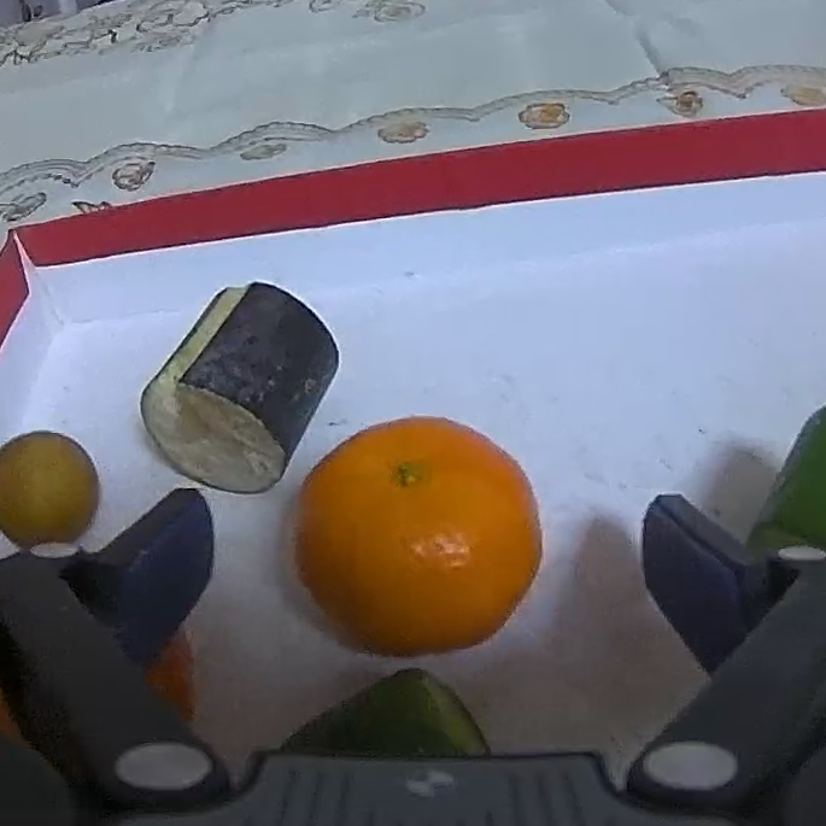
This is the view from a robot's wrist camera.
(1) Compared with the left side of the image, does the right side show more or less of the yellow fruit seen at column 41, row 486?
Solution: less
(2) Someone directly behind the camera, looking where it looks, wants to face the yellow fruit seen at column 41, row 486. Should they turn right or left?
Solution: left
